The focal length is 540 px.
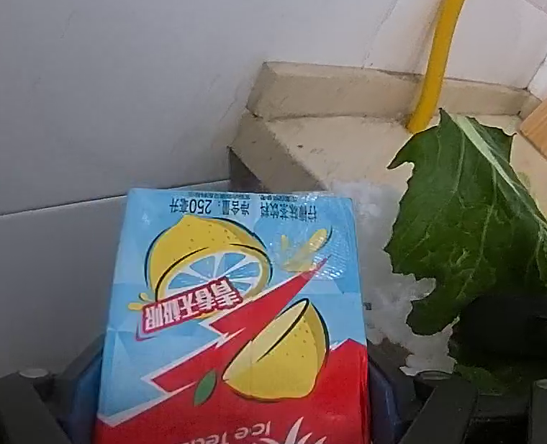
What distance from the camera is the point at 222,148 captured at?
44.7 cm

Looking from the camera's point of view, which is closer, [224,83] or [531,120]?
[224,83]

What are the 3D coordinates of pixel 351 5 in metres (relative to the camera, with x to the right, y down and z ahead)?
(0.066, -0.178, 0.413)

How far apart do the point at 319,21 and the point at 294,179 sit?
131 mm

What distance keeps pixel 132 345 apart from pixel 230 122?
0.337m

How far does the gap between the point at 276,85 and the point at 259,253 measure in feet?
0.994

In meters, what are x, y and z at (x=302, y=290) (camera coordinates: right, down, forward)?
(0.007, 0.016, 0.122)

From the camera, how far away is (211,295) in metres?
0.119

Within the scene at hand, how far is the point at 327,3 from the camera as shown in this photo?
15.66 inches

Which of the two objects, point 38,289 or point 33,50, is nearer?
point 33,50

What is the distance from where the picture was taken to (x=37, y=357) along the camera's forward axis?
49.3cm

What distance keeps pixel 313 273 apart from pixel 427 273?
6.7 centimetres

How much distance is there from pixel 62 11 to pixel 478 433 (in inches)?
11.67

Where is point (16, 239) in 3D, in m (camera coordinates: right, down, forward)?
(-0.197, 0.014, 0.377)

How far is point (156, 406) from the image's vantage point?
104mm

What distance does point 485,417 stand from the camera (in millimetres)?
91

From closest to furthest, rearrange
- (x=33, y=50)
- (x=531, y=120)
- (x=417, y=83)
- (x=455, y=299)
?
(x=455, y=299), (x=33, y=50), (x=417, y=83), (x=531, y=120)

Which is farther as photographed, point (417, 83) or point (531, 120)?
point (531, 120)

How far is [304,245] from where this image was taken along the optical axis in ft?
0.420

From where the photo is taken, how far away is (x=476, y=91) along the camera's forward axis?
2.115ft

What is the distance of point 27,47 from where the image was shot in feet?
0.923

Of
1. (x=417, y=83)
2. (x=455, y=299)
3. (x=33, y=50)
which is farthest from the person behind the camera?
(x=417, y=83)

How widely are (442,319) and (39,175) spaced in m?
0.290
